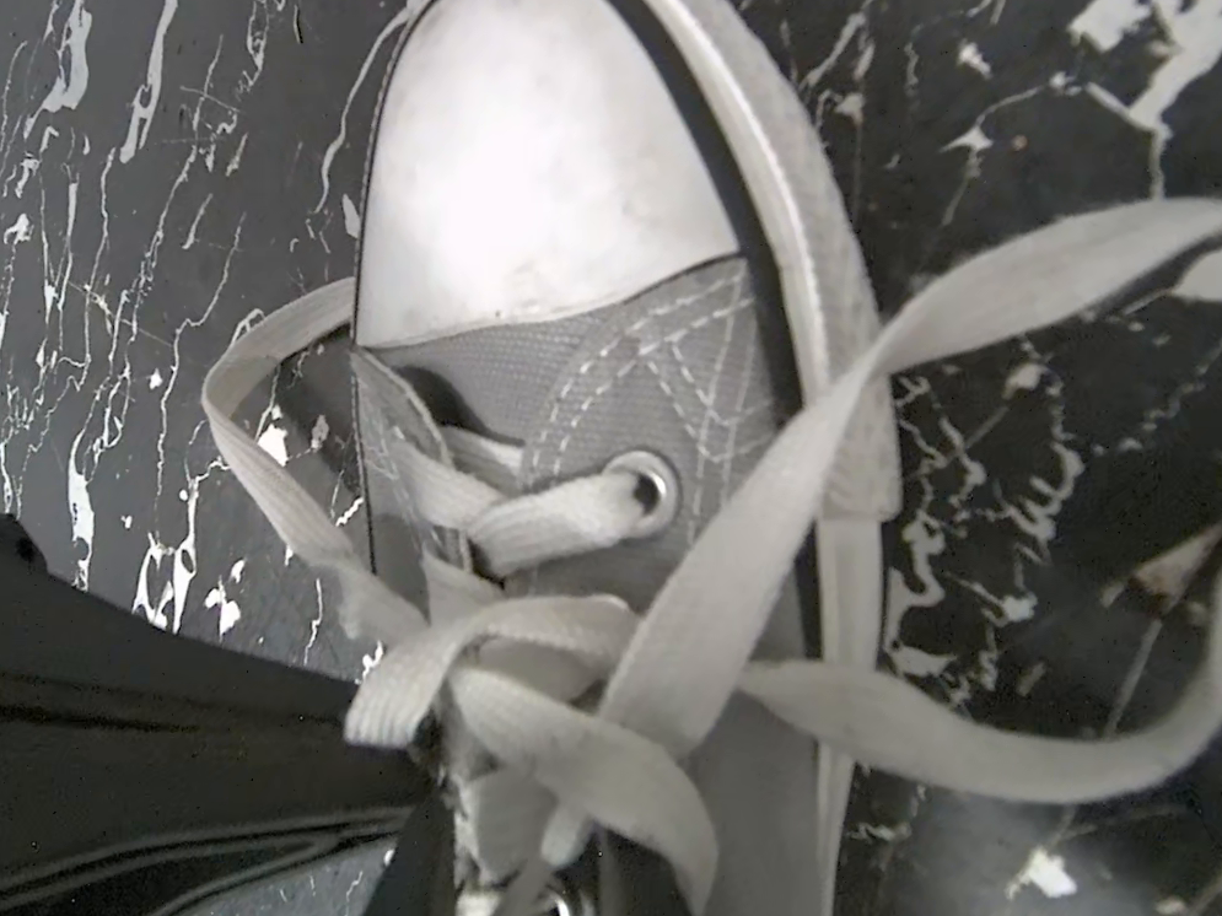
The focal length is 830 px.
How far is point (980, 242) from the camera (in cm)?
11.5
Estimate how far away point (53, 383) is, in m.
0.284
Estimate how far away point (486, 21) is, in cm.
11.6
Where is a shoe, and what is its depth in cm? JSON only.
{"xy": [623, 351], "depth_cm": 10.1}
